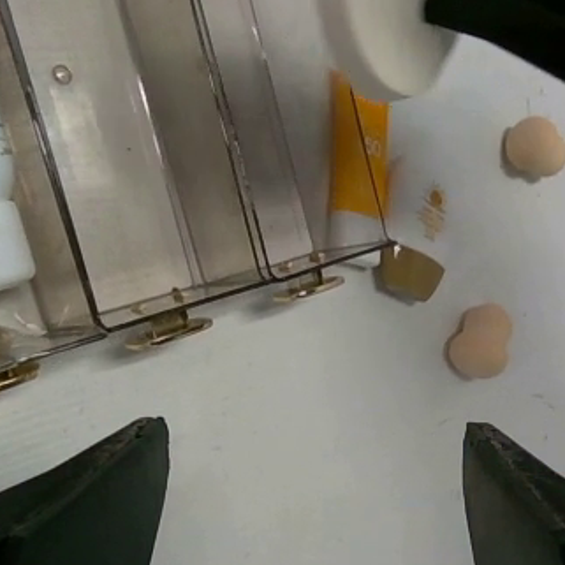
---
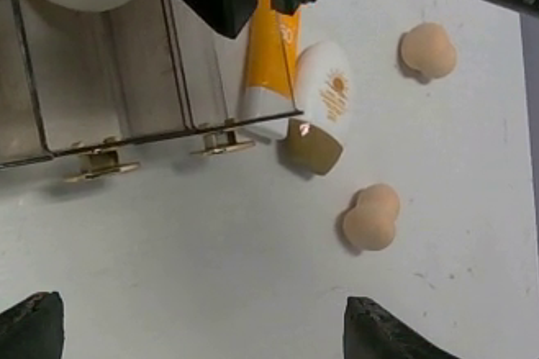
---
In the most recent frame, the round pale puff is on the right.
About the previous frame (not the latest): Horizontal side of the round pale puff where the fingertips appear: left
